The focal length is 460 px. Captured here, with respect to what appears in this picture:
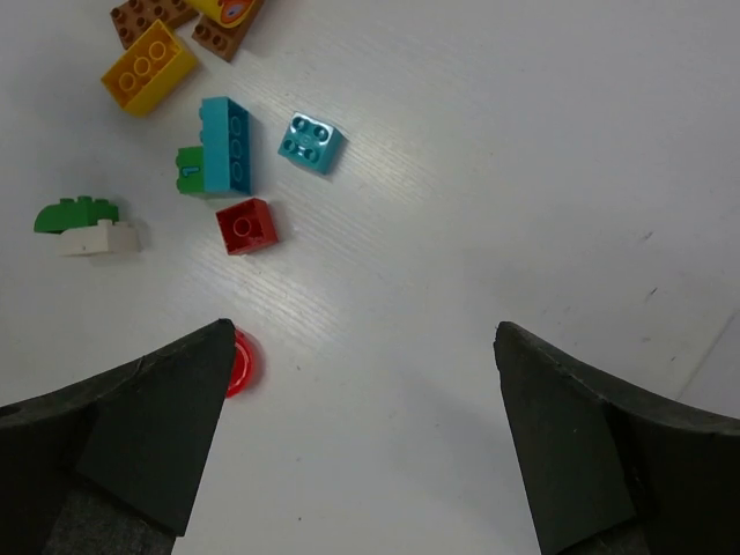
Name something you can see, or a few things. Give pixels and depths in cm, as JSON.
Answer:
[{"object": "red half-round", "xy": [244, 362], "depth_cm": 32.8}]

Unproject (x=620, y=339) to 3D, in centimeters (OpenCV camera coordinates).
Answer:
(15.4, 4.1, 28.9)

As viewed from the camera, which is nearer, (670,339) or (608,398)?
(608,398)

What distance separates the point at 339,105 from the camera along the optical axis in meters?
0.319

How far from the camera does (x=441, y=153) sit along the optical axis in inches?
12.07

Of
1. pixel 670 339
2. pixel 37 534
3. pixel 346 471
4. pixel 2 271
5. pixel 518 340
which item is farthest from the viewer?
pixel 2 271

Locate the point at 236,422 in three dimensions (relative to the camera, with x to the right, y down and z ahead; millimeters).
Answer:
(-108, 111, 341)

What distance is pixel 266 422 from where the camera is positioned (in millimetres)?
336

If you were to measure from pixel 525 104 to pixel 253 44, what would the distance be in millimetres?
199

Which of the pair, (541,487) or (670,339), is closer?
(541,487)

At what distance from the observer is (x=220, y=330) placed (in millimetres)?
140

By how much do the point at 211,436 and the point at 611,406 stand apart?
0.108 meters

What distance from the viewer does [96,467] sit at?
0.079m

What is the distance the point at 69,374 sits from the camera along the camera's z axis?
36.8cm

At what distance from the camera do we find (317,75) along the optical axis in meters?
0.322

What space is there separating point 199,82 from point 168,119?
0.122 feet

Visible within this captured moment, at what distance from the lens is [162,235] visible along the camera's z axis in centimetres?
34.8

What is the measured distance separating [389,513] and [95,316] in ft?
0.902
